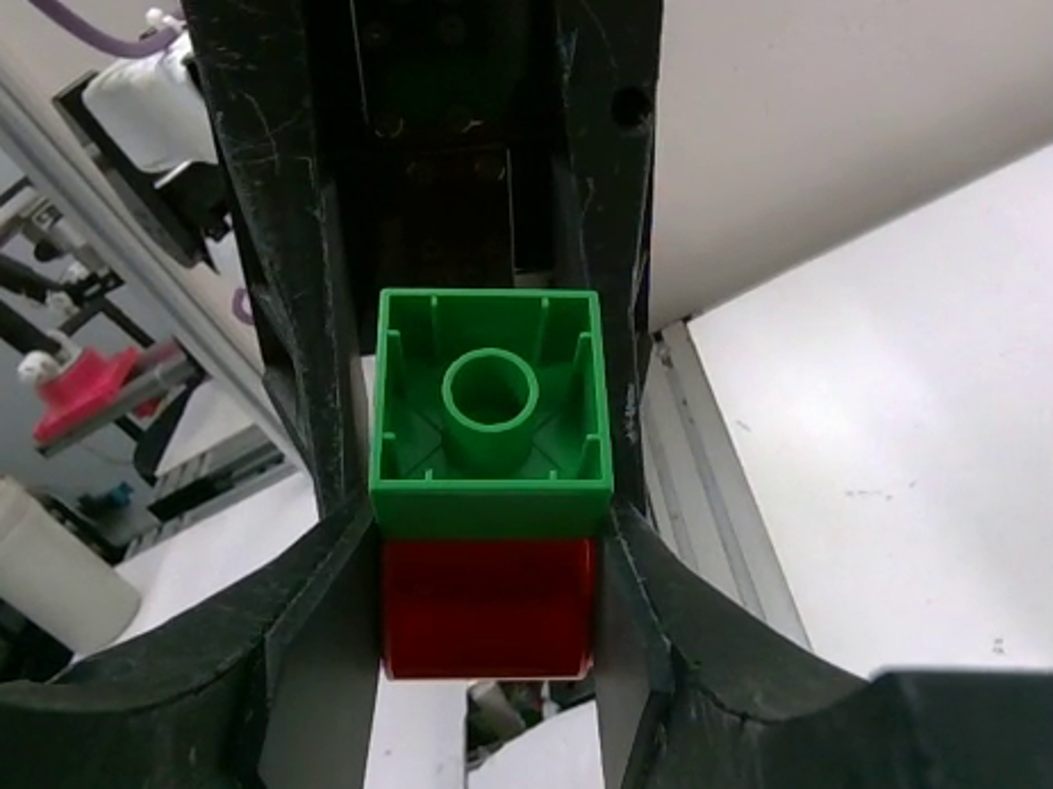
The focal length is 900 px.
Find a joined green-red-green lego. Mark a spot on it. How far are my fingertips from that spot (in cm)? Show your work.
Where the fingertips would meet: pixel (489, 506), depth ≈ 14.9 cm
Joined green-red-green lego: pixel (492, 430), depth ≈ 11.9 cm
Ahead = object depth − fingertip depth = 11.9 − 14.9 = -3.0 cm
Right of the fingertips ≈ 0.1 cm
Down from the fingertips ≈ -1.4 cm
Distance = √(ahead² + right² + down²) = √((-3.0)² + 0.1² + (-1.4)²) = 3.3 cm
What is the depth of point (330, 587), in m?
0.099
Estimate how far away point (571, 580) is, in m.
0.130
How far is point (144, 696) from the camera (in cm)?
6.3
